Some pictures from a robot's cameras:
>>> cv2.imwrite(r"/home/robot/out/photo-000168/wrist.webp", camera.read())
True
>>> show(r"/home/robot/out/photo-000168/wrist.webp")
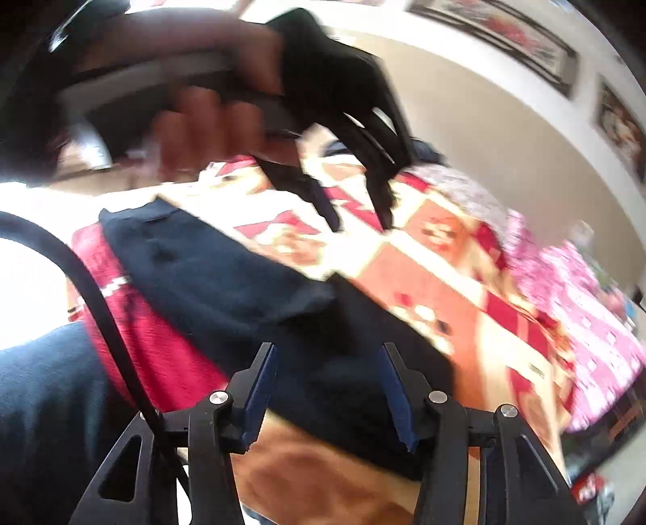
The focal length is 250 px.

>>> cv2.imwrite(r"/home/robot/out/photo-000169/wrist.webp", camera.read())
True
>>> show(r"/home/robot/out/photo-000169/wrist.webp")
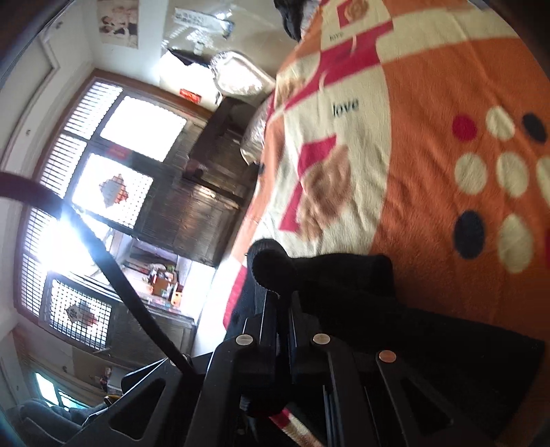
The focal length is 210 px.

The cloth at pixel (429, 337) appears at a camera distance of nine centimetres.
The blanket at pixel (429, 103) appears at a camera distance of fourteen centimetres.
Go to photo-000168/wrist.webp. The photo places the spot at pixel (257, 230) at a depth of thirty-seven centimetres.
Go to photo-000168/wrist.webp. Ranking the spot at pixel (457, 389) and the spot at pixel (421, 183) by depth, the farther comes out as the spot at pixel (421, 183).
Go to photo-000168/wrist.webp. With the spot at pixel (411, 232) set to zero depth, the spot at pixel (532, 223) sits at eighteen centimetres.
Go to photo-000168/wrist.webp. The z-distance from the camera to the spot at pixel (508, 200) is one hundred six centimetres.
